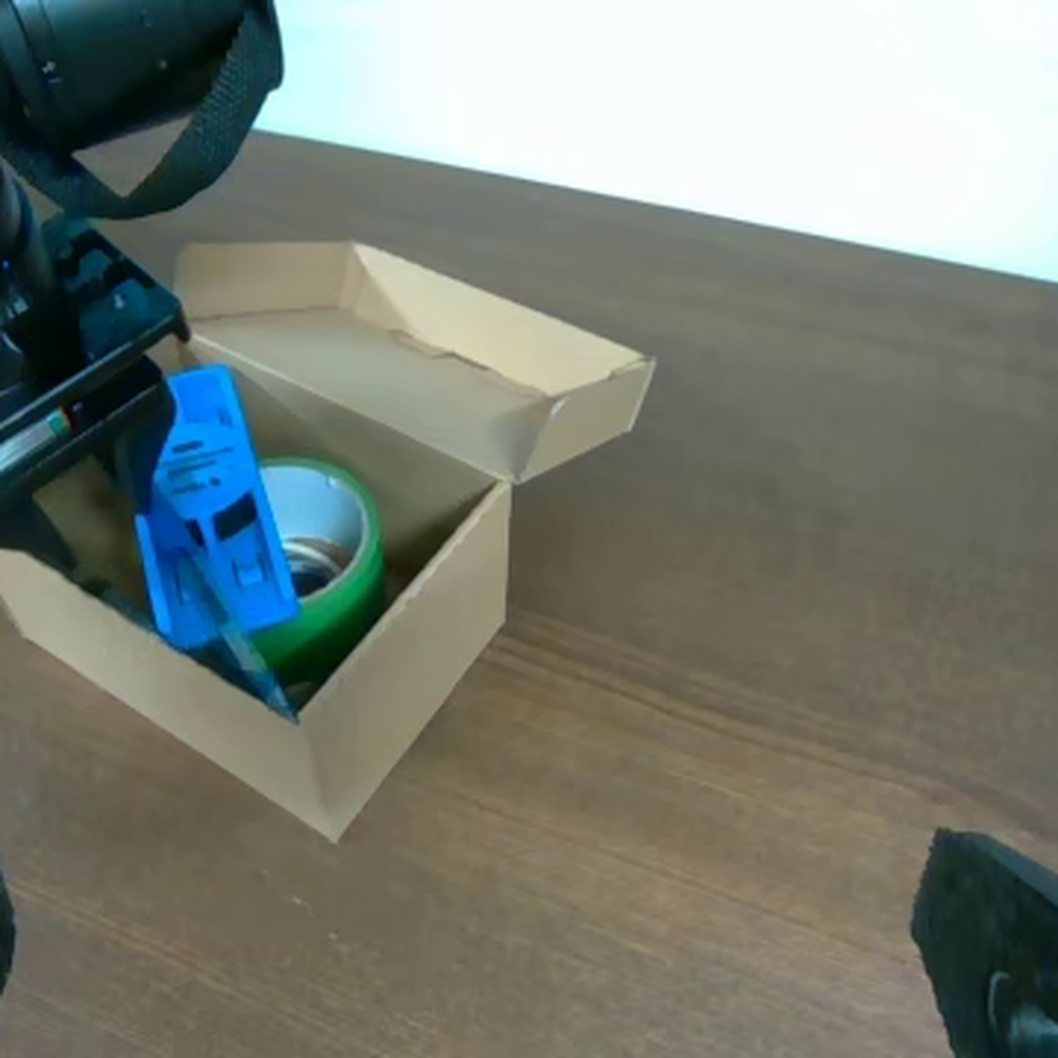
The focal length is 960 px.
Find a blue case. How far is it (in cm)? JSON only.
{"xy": [207, 509], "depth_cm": 37.7}
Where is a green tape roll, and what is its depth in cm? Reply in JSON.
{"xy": [324, 512], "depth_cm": 43.0}
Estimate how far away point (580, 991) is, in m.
0.357
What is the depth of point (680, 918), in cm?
37.5
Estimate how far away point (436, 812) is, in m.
0.403
